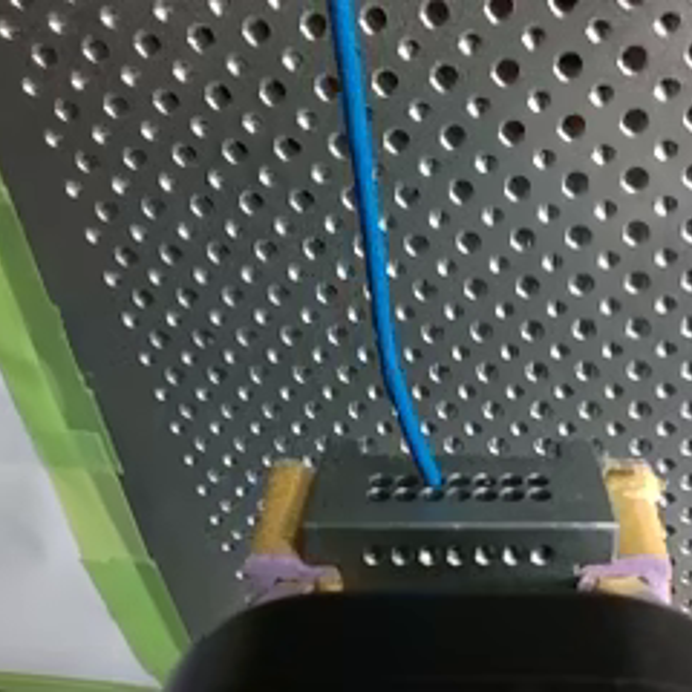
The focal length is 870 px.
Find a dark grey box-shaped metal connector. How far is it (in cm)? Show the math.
Location: (500, 531)
Edge pixels: (303, 520), (612, 516)
Size in pixels = sqrt((612 - 303)^2 + (520 - 516)^2) = 309 px
Actual size: about 4.1 cm
Depth = focal length * actual size / size in pixels = 870 * 4.1 / 309 = 11.5 cm
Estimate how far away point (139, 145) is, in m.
0.320
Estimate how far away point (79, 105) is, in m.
0.315
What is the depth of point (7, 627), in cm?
54.4
